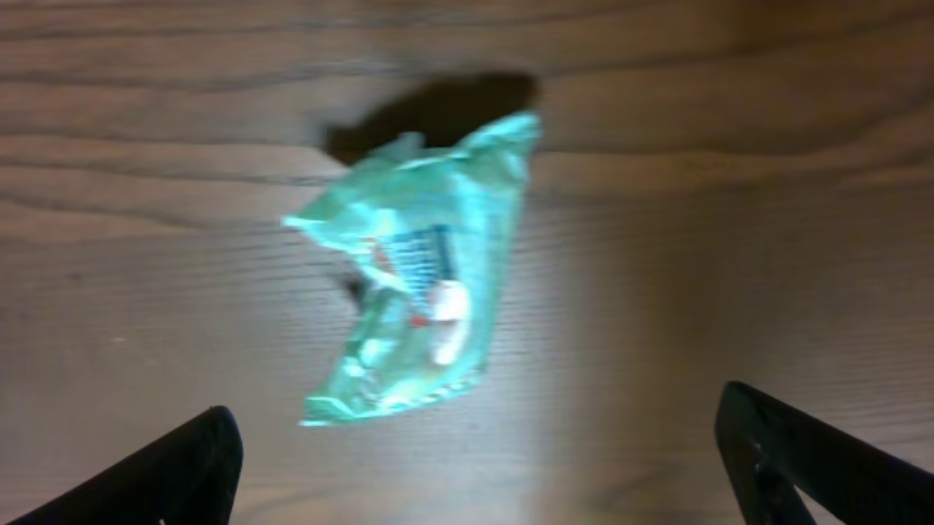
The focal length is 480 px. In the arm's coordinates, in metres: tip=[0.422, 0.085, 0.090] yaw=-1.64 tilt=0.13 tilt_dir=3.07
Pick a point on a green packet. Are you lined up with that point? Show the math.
Green packet: at (419, 210)
Spot straight below the gripper: (463, 275)
Error right in the image ≈ -0.012 m
Error up in the image ≈ 0.020 m
Image right, in the arm's axes = (cos(yaw), sin(yaw)) = (cos(-1.64), sin(-1.64)) = (-0.069, -0.998)
Image up, in the arm's axes = (-sin(yaw), cos(yaw)) = (0.998, -0.069)
Move = error right × image right + error up × image up = -0.012 × (-0.069, -0.998) + 0.020 × (0.998, -0.069) = (0.021, 0.011) m
New position = tip + move = (0.422, 0.085) + (0.021, 0.011) = (0.443, 0.096) m
Distance to move = √(0.021² + 0.011²) = 0.024 m
Lined up (within 0.02 m)? 0.024 ≥ 0.02, so no
